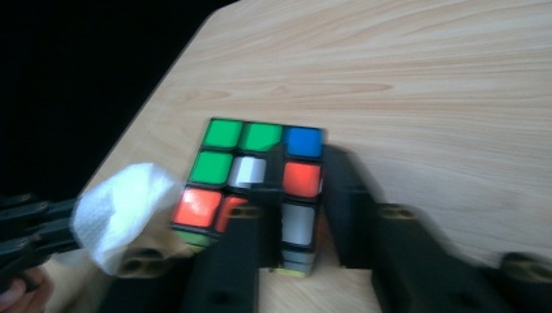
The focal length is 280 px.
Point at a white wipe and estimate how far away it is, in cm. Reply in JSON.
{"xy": [117, 206], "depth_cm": 17.9}
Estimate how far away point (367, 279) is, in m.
0.129
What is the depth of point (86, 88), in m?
0.510
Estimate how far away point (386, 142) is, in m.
0.161
